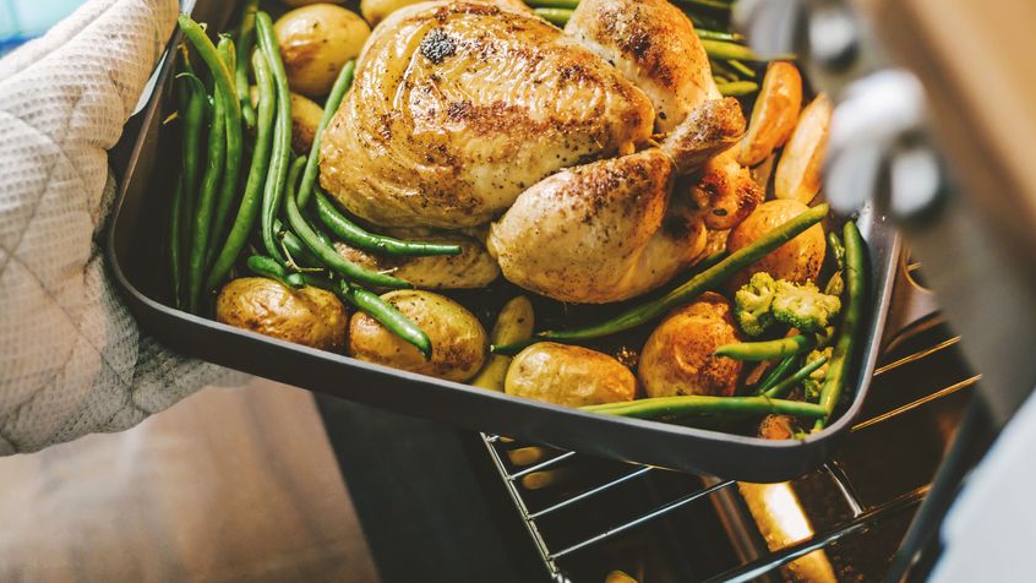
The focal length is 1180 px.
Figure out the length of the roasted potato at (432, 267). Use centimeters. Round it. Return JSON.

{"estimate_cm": 7}

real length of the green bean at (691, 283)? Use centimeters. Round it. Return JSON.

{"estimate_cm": 16}

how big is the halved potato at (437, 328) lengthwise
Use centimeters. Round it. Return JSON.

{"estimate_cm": 6}

